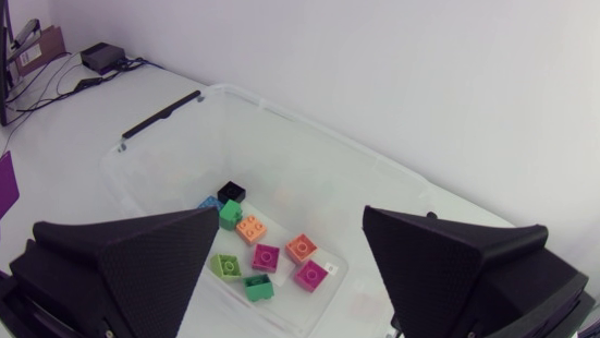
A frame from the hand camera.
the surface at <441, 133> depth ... 416 millimetres
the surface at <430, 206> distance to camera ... 198 millimetres
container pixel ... <283, 120>
